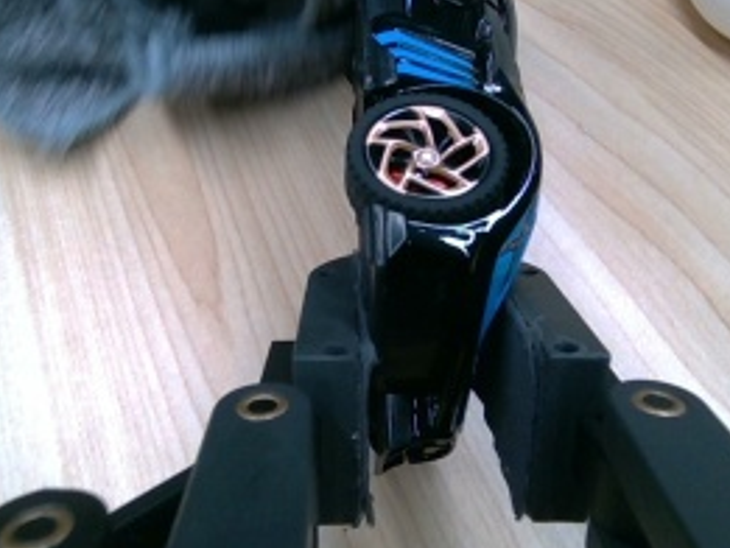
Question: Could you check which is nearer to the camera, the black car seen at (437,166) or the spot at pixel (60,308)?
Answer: The black car seen at (437,166)

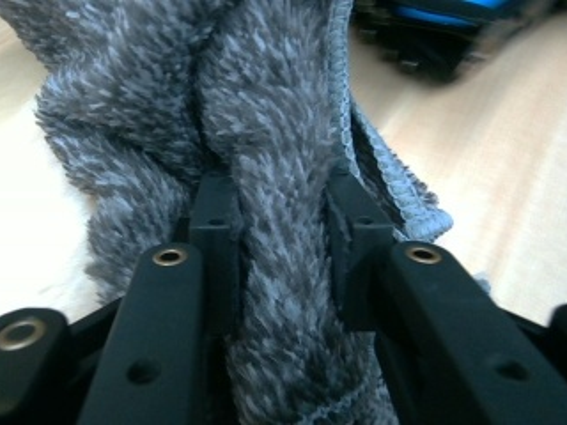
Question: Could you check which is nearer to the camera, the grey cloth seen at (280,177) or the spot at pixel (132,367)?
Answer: The spot at pixel (132,367)

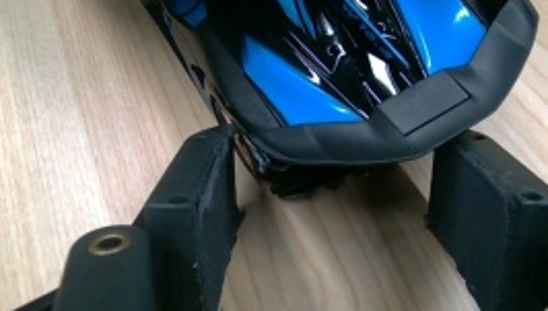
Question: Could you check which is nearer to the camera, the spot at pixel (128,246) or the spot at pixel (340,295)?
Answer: The spot at pixel (128,246)

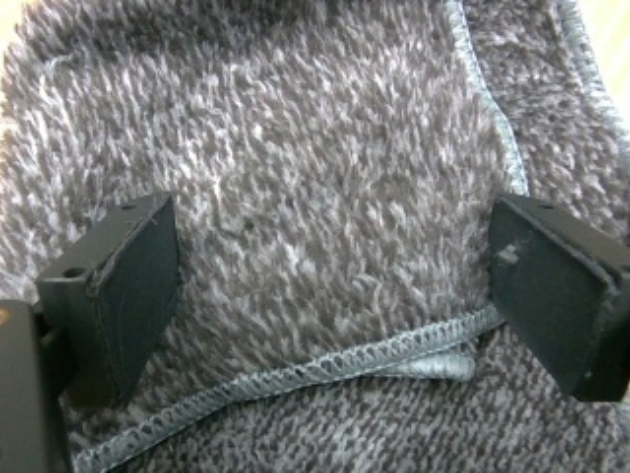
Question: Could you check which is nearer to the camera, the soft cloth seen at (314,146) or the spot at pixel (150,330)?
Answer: The spot at pixel (150,330)

